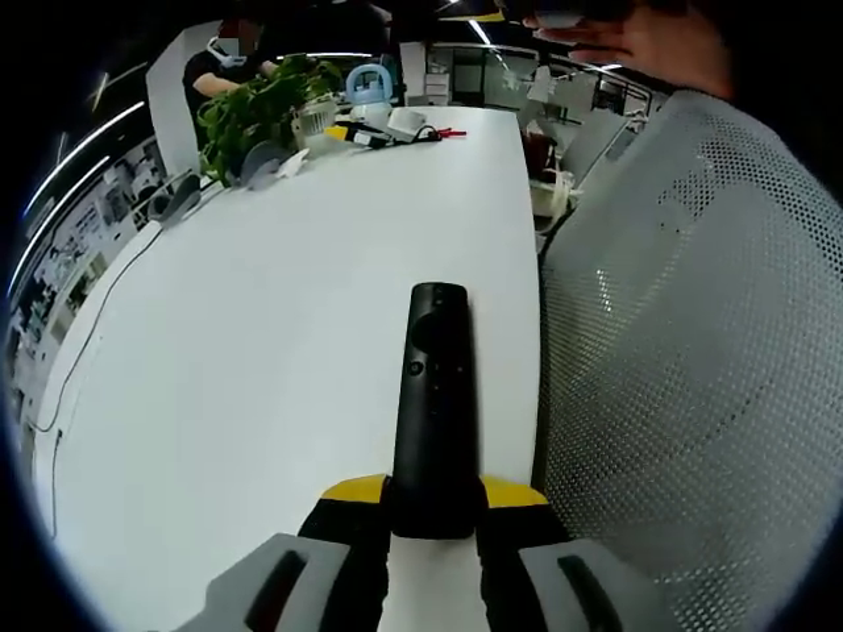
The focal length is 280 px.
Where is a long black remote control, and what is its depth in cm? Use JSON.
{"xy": [435, 490], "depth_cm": 9.8}
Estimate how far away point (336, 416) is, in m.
0.143
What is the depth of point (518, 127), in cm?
63.7
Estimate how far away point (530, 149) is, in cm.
78.4
